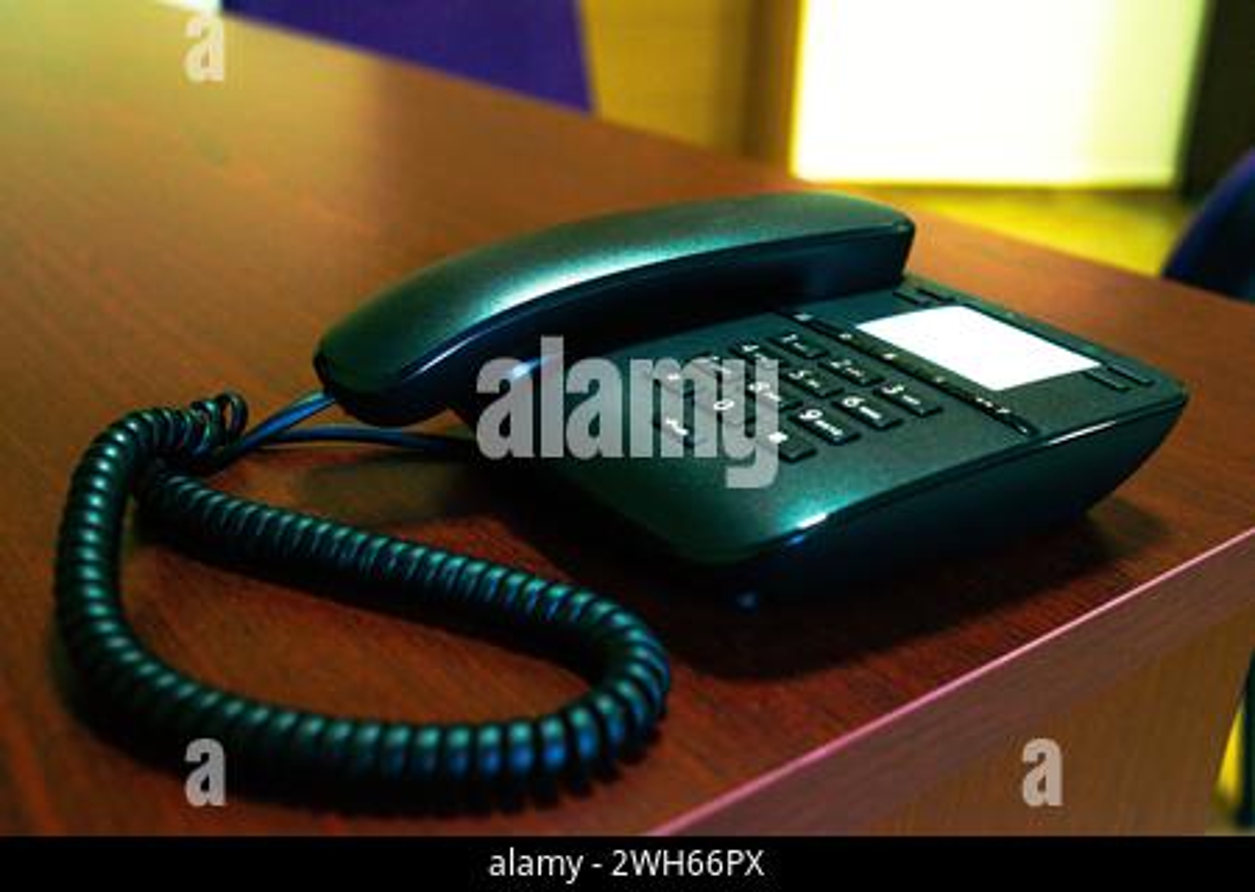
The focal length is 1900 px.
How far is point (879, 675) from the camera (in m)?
0.49
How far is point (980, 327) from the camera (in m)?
0.59
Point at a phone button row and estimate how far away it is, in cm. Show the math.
Pixel: (916, 372)
Endpoints: (785, 310), (1036, 430)
Apparent size = √((1036 - 785)² + (430 - 310)²) = 278 px
Real size ≈ 8.4 cm
Distance from the camera = focal length · real size / apparent size = 1900 · 8.4 / 278 = 57.4 cm
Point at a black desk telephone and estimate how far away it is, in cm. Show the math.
Pixel: (626, 296)
Endpoints: (65, 614), (1169, 380)
Apparent size = √((1169 - 65)² + (614 - 380)²) = 1129 px
Real size ≈ 31.8 cm
Distance from the camera = focal length · real size / apparent size = 1900 · 31.8 / 1129 = 53.5 cm
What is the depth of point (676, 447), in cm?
51.7
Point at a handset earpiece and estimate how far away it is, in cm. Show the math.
Pixel: (601, 282)
Endpoints: (316, 360), (902, 216)
Apparent size = √((902 - 316)² + (360 - 216)²) = 603 px
Real size ≈ 18.2 cm
Distance from the camera = focal length · real size / apparent size = 1900 · 18.2 / 603 = 57.3 cm
